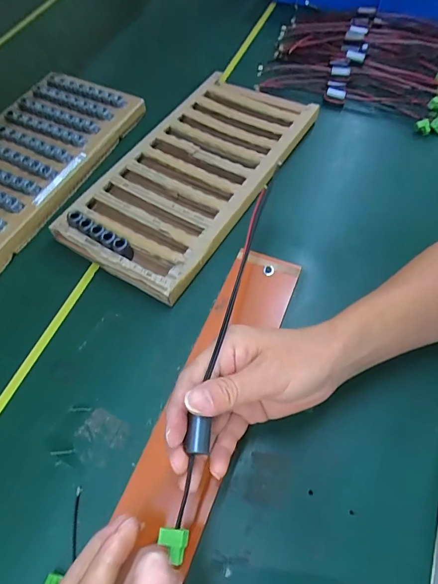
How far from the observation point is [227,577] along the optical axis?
0.29 metres

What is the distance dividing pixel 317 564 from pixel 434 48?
2.305 feet

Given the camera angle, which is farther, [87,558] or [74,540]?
[74,540]

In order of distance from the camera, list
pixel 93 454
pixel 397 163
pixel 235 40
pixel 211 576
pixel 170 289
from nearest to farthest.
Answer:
pixel 211 576, pixel 93 454, pixel 170 289, pixel 397 163, pixel 235 40

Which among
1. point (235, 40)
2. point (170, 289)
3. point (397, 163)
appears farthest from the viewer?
point (235, 40)

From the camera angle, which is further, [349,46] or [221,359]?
[349,46]

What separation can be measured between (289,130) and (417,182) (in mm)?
196

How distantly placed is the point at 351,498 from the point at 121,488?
0.19 m

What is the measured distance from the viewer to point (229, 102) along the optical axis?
555mm

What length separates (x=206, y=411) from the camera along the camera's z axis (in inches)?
9.81

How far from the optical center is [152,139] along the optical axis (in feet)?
1.69

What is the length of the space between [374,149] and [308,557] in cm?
50.4

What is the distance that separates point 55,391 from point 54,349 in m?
0.04

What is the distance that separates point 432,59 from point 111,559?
0.73 metres

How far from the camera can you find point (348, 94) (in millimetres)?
572

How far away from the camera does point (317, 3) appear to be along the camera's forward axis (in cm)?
69.7

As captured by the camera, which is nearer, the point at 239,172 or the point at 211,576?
the point at 211,576

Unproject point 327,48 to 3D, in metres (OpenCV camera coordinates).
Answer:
(0.170, -0.384, 0.598)

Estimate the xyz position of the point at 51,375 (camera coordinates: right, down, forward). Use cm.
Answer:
(-16.7, 8.3, 37.9)

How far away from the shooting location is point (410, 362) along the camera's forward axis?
0.34 metres

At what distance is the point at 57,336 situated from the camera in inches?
15.72

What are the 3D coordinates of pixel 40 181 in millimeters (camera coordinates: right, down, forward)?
(-226, -139, 480)

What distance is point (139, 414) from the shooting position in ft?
1.17
